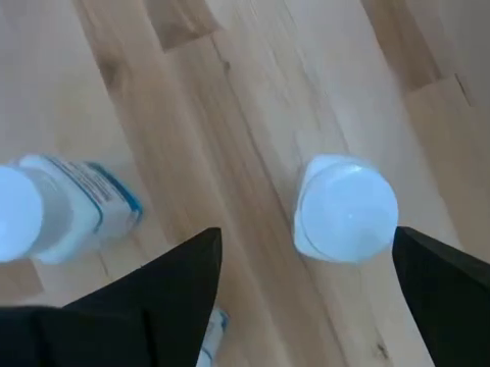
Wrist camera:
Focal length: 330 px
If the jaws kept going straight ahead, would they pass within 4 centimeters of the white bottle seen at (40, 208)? No.
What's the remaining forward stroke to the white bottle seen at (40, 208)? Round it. 1 inch.
